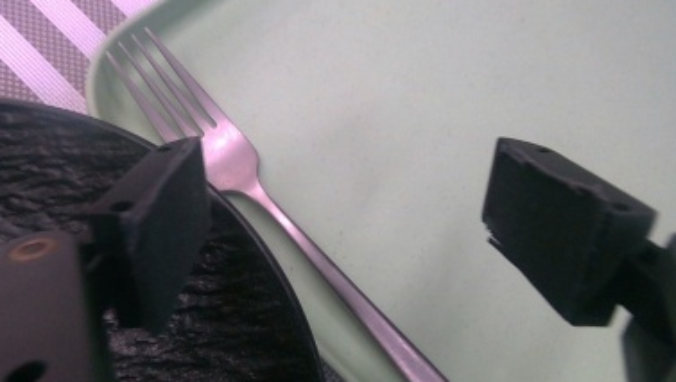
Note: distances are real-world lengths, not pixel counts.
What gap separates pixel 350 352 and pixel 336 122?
0.09 meters

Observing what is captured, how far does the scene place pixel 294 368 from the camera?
4.39 inches

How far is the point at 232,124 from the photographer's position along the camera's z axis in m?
0.15

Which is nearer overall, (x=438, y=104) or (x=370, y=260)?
(x=370, y=260)

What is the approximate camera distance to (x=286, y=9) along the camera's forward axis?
16.8cm

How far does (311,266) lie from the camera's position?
0.14 meters

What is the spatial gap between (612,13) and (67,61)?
0.25 metres

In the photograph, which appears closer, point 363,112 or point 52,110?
point 52,110

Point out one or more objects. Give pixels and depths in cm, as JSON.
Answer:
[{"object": "round black plate", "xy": [24, 191], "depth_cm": 11.3}]

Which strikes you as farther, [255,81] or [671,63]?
[671,63]

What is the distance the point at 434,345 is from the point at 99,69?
159mm

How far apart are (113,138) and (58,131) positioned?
0.02m

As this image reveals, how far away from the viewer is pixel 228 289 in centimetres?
11.6

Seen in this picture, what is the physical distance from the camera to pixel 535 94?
180 millimetres

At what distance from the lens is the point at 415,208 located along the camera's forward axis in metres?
0.15

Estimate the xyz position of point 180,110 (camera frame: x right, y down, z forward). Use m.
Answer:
(-0.061, -0.031, 0.147)

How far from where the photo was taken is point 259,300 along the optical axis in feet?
0.38

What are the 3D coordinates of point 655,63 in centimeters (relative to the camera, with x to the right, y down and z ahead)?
(15.9, -6.4, 20.1)
